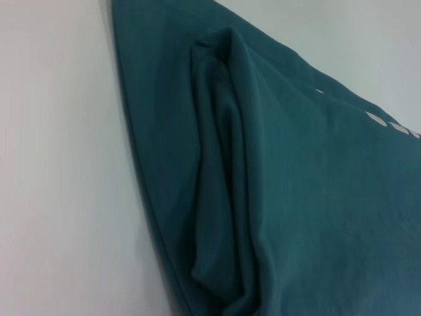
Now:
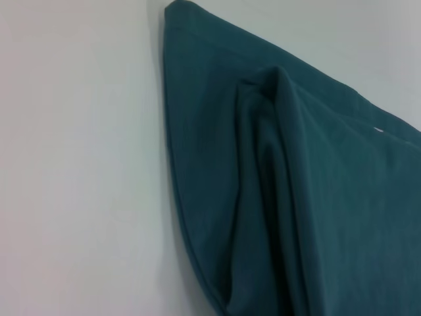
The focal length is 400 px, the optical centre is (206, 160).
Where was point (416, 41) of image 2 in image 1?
[352, 11]
